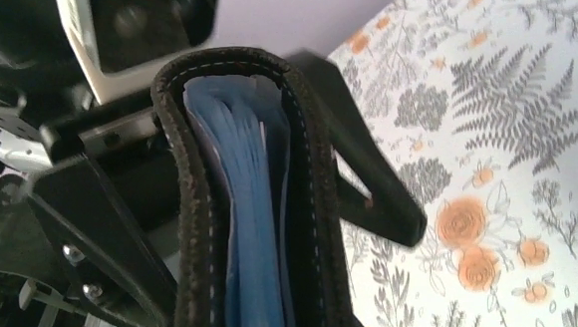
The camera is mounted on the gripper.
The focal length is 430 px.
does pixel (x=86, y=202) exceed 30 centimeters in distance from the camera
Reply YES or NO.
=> NO
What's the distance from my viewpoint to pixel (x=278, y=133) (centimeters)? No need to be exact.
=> 8
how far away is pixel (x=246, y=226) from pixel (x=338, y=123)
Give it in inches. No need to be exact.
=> 4
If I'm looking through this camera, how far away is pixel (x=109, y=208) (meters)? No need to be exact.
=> 0.12
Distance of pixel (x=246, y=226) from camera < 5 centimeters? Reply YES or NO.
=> NO
